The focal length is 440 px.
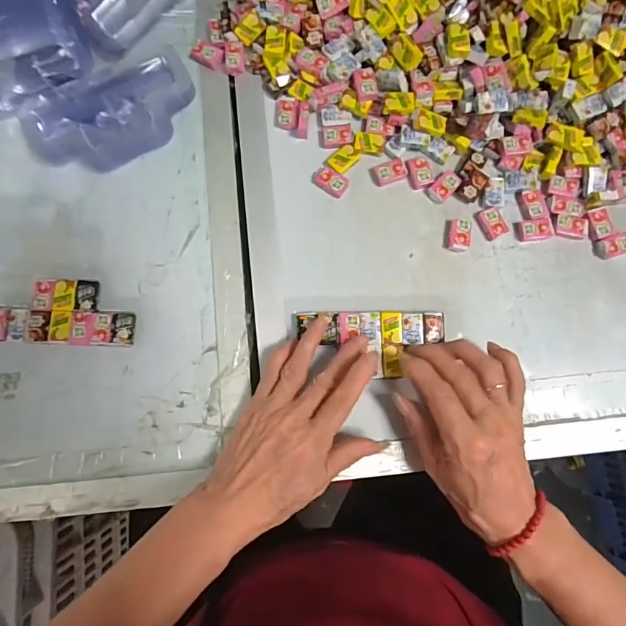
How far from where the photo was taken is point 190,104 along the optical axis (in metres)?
0.398

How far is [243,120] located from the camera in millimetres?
392

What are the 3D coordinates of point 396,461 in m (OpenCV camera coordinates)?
(0.064, 0.113, 0.339)

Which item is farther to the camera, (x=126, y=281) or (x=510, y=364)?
(x=126, y=281)

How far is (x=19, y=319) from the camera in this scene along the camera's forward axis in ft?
1.167

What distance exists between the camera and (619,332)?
1.179 feet

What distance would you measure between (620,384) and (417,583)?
0.737ft

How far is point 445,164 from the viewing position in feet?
1.269

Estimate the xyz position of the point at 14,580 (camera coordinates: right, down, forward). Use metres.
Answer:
(-0.302, 0.270, 0.452)

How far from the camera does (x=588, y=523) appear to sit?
995 millimetres

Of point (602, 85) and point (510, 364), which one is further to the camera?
point (602, 85)

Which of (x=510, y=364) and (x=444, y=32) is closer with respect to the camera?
(x=510, y=364)

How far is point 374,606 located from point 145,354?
258mm

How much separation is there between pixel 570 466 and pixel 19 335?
1.128m

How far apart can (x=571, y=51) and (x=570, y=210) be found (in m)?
0.130

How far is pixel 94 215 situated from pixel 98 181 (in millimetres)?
32

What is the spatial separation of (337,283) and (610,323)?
0.736ft

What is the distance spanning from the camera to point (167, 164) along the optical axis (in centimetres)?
38.8

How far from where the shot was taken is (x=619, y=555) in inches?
36.91

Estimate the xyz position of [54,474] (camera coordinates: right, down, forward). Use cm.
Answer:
(-20.0, 12.5, 34.5)

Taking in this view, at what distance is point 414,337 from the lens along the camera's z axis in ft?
1.140
